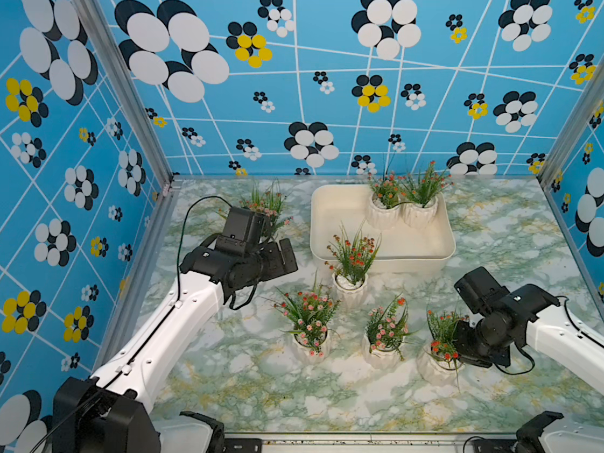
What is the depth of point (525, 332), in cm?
57.0
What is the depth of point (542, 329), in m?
0.543
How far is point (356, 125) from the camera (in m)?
1.134
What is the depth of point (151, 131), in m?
1.122
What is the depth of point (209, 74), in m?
0.998
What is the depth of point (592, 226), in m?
1.055
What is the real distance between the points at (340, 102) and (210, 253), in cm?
64.1
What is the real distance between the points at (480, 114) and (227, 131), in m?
0.715
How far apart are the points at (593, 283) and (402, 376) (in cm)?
59.2
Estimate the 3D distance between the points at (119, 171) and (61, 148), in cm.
22.6
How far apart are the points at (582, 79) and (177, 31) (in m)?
0.999
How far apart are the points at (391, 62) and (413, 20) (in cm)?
10.9
